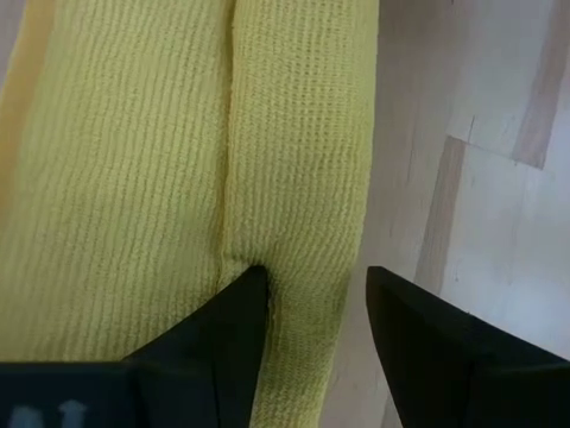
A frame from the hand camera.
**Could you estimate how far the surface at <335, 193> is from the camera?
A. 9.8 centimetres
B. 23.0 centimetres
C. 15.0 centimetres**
A. 9.8 centimetres

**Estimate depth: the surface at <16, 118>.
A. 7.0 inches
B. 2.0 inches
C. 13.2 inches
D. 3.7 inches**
D. 3.7 inches

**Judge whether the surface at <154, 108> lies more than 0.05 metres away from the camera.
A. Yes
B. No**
A. Yes

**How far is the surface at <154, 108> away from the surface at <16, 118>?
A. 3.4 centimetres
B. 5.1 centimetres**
A. 3.4 centimetres

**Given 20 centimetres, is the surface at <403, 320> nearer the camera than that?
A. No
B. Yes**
B. Yes

